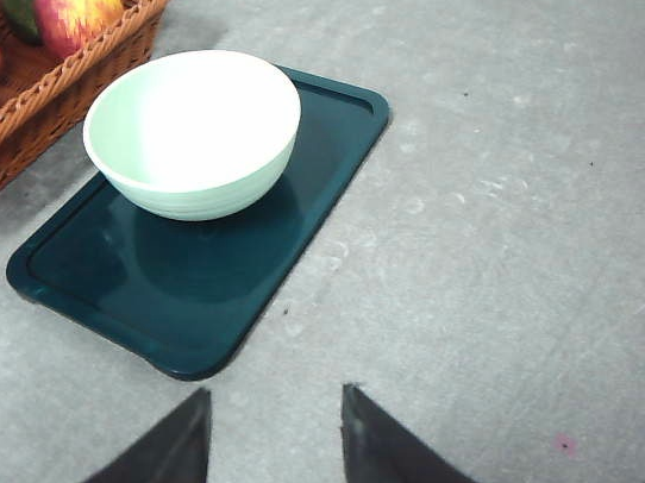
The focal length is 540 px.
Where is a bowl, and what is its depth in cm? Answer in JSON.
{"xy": [191, 133], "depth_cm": 38.5}
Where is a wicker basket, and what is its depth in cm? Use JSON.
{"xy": [45, 94], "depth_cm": 36.4}
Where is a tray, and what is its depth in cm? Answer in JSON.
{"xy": [175, 290], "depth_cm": 32.9}
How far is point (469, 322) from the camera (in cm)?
30.8
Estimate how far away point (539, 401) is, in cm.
27.9
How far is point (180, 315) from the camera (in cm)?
31.8
